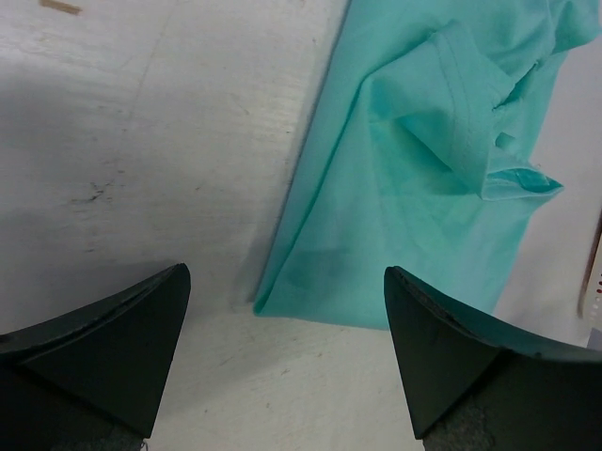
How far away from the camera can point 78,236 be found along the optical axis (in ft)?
0.404

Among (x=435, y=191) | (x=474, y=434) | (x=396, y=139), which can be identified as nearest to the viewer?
(x=474, y=434)

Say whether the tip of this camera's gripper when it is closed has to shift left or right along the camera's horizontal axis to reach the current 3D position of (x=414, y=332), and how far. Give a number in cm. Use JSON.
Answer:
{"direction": "right", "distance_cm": 3.9}

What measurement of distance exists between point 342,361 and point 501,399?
0.170 metres

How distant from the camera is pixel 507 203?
293 millimetres

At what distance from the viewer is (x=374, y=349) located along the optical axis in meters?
0.241

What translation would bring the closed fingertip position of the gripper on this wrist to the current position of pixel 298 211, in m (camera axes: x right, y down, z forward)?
(0.005, -0.025, 0.023)

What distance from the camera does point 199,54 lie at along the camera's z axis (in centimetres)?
13.2

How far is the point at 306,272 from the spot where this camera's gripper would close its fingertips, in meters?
0.033

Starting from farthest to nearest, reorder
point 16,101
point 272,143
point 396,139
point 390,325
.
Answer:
point 396,139 > point 272,143 > point 390,325 > point 16,101

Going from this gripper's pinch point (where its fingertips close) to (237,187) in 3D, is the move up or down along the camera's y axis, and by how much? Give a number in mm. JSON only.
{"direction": "up", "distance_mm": 35}

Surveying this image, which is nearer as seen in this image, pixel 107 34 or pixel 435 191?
pixel 107 34

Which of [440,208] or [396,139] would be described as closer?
[396,139]

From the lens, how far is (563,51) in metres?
0.291

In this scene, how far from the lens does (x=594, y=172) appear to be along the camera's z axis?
412 mm

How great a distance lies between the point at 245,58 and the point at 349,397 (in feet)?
0.678

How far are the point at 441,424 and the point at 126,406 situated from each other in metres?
0.081

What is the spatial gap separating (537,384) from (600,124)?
1.503 feet

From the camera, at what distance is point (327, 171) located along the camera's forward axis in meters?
0.174

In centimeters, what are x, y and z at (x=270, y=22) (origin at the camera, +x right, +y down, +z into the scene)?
(-1.1, -8.2, 14.5)

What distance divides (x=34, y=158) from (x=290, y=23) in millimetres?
106

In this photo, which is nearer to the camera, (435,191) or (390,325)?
(390,325)

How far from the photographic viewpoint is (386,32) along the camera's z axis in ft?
0.558

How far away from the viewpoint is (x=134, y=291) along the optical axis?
4.32 inches

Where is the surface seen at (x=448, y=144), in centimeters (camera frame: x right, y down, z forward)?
(7.9, -4.5, 19.6)

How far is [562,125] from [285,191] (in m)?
0.303

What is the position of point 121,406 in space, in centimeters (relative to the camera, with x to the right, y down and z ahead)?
(-4.6, 4.6, 9.5)
